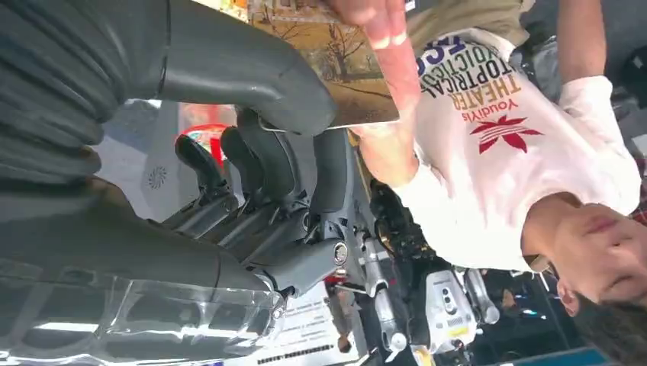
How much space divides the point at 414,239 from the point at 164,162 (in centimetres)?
130.1

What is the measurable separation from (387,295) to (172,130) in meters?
1.281

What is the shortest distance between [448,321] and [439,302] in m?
0.096

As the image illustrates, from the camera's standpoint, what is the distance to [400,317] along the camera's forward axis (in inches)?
66.67

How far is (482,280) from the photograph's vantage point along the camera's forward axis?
1839mm

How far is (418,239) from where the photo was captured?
5.998 feet

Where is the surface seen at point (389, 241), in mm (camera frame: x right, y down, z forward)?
(373, 318, 1897)

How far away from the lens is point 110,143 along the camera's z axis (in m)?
1.826

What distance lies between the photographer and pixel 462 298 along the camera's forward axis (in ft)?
5.566

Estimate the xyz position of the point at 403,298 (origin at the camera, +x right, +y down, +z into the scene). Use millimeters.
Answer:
(426, 605, 1767)

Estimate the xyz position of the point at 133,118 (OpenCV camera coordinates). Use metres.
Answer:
(-0.974, -0.345, 1.672)

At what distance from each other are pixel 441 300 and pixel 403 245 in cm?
33.3

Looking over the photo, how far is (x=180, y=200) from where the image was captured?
1.223 meters

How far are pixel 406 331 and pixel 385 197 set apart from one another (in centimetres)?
74.1

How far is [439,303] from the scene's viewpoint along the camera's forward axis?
1.661 meters

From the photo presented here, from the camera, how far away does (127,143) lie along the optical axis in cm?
185.1

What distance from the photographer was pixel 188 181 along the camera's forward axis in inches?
50.07
